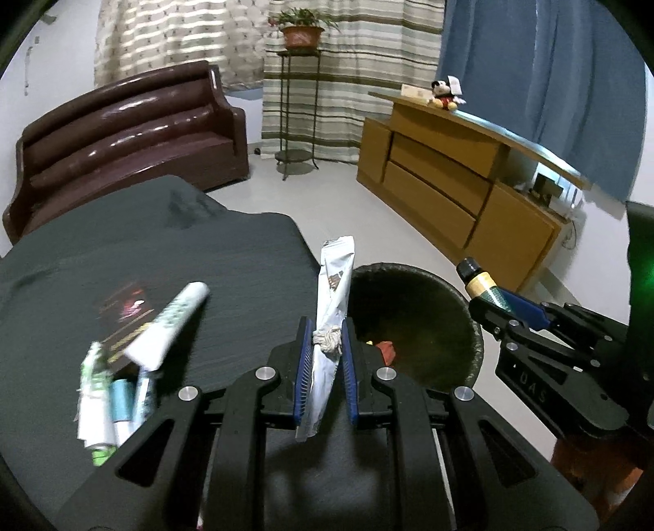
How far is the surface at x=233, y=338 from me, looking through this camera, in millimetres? 166
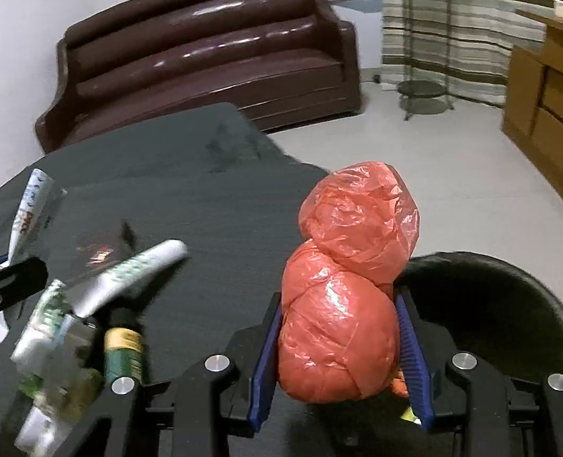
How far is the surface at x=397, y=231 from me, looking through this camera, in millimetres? 101
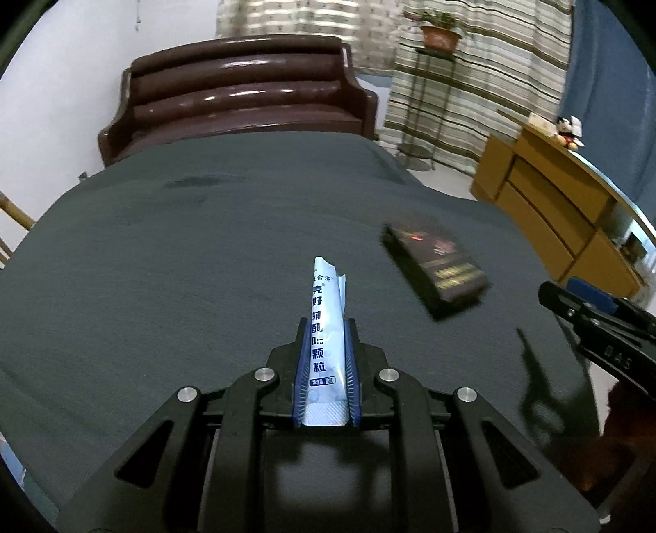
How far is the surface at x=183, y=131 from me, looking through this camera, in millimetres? 1211
